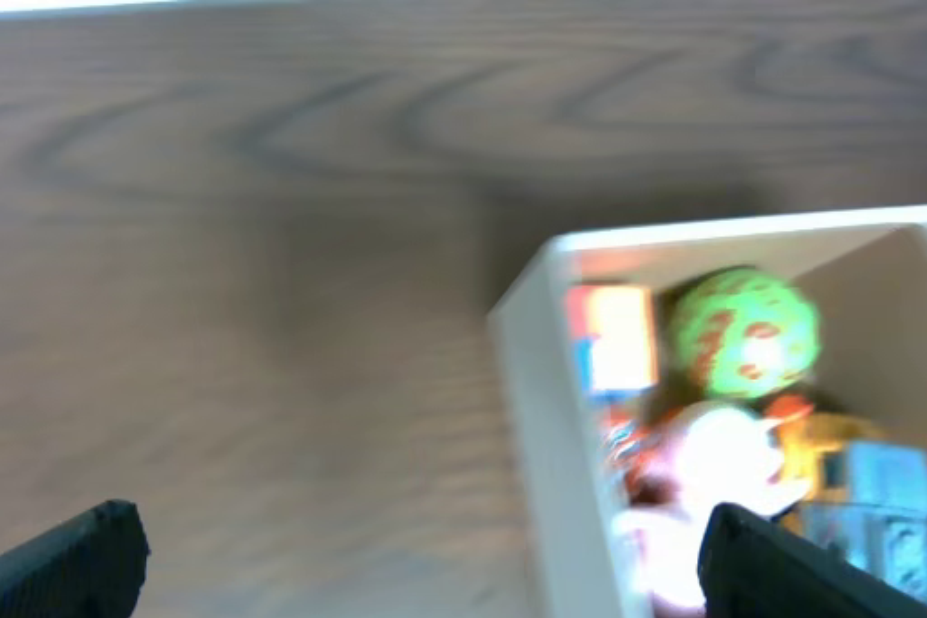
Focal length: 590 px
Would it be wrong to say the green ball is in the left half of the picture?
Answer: yes
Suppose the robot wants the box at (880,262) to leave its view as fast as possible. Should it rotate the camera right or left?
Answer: left
